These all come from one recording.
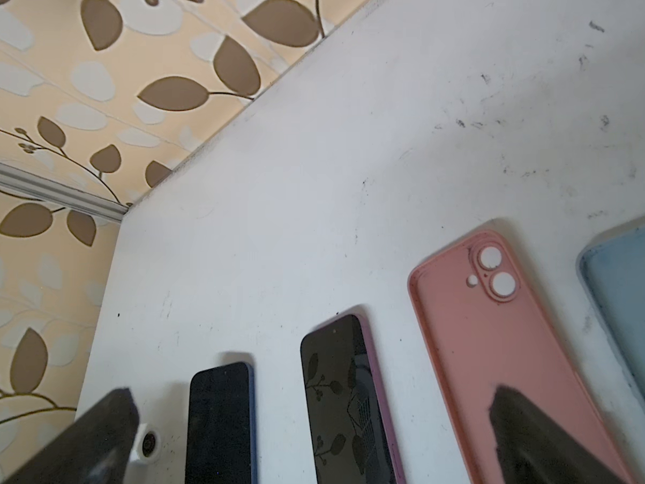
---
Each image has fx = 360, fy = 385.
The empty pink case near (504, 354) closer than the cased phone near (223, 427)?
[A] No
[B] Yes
B
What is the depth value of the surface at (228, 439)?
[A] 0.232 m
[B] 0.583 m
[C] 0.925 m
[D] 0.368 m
D
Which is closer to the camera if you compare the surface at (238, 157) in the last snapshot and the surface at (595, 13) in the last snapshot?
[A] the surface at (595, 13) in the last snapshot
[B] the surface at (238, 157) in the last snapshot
A
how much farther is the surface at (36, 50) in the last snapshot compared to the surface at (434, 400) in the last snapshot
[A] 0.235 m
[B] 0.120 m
A
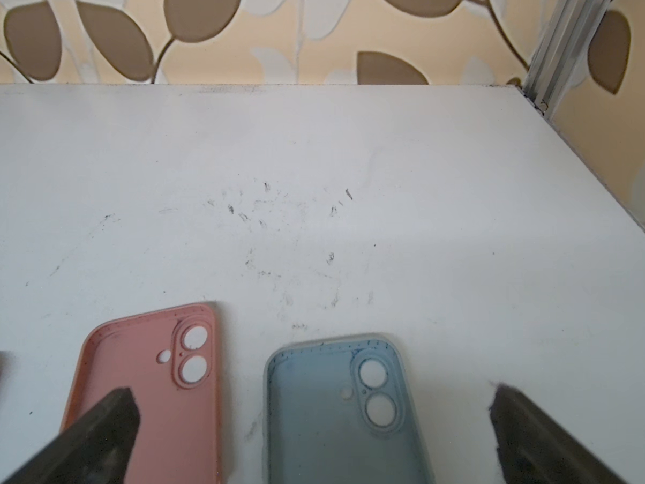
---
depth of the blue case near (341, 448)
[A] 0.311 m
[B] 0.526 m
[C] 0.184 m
C
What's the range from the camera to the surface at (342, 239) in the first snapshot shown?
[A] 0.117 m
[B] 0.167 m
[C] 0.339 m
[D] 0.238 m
C
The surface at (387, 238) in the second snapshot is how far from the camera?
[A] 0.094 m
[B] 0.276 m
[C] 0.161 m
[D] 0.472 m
B
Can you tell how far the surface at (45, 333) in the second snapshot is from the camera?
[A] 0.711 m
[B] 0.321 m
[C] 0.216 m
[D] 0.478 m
C
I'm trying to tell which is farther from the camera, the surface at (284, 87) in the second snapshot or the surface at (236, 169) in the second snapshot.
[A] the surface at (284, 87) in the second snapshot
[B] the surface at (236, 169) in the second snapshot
A
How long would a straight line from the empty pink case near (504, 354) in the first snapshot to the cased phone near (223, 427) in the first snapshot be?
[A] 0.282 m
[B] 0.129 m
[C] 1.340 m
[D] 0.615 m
A
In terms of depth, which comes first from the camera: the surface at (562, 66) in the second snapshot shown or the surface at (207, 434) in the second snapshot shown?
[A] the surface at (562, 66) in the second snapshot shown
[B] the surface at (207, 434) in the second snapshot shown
B
